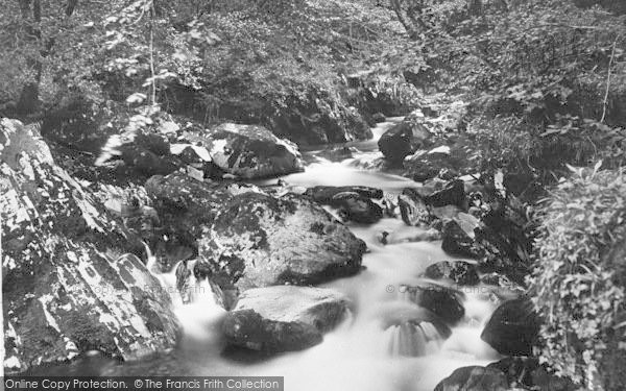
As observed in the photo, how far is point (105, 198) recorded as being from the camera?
31.1 feet

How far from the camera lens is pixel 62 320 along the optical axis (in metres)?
6.16

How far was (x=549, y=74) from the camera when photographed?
6621 millimetres

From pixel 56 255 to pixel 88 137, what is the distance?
5.47 metres

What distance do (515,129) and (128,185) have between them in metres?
7.47

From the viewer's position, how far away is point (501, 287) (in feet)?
24.6

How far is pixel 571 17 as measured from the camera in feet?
22.0

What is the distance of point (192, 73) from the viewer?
13203 mm

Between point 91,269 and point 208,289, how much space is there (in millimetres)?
1709

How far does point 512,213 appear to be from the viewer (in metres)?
8.91

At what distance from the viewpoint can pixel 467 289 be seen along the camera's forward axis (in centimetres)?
740

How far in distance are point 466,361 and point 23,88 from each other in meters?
9.68

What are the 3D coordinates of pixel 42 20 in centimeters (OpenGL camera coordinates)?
(-522, 338, -953)

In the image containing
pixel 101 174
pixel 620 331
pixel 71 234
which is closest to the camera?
pixel 620 331

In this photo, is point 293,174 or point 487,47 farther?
point 293,174

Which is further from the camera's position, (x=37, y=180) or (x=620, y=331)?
(x=37, y=180)

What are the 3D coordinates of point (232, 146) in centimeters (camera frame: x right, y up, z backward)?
(-208, 126, -1272)

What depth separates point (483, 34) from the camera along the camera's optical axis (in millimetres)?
7410

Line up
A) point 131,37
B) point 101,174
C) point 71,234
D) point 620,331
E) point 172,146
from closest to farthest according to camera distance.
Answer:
point 620,331 → point 71,234 → point 131,37 → point 101,174 → point 172,146

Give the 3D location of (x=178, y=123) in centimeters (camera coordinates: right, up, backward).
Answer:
(-363, 195, -1338)

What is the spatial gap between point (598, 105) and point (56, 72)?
9.50 metres

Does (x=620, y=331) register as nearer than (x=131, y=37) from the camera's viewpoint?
Yes

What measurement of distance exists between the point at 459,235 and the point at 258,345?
4.10 metres
